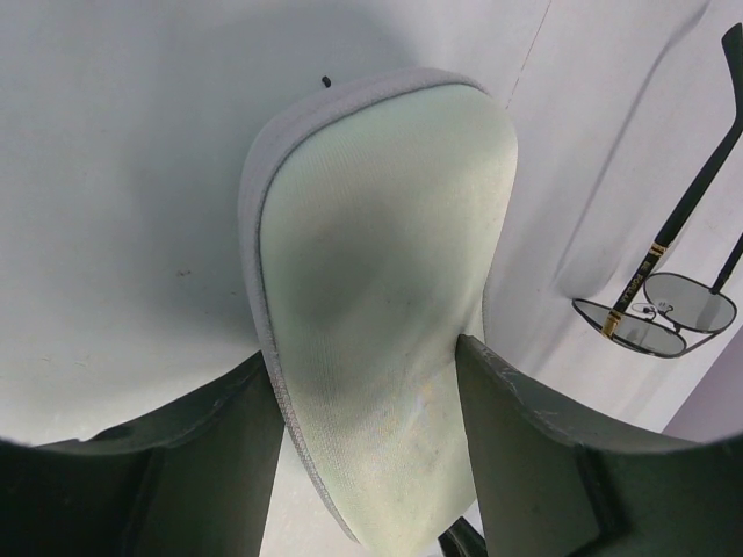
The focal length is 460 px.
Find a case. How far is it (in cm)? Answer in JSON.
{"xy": [382, 233], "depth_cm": 11.3}
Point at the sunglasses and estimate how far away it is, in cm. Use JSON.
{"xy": [679, 309], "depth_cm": 28.0}
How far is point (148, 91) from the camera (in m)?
0.093
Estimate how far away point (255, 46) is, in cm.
10.1
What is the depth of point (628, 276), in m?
0.294
